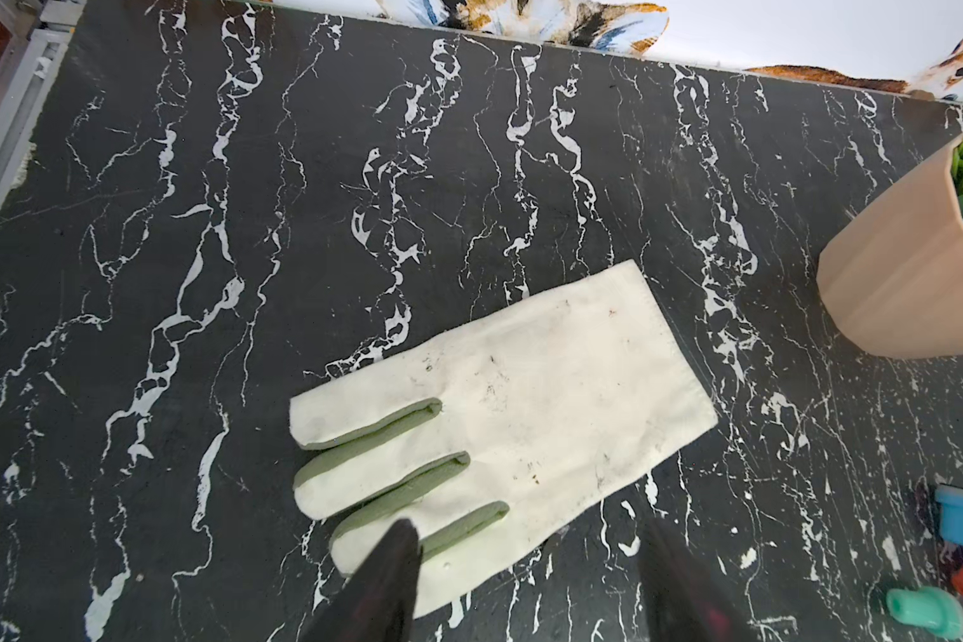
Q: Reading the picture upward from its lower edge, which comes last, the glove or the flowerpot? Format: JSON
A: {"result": "the flowerpot"}
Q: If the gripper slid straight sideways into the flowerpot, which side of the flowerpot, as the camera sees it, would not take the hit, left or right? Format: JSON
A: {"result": "right"}
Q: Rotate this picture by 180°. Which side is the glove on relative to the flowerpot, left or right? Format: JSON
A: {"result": "right"}
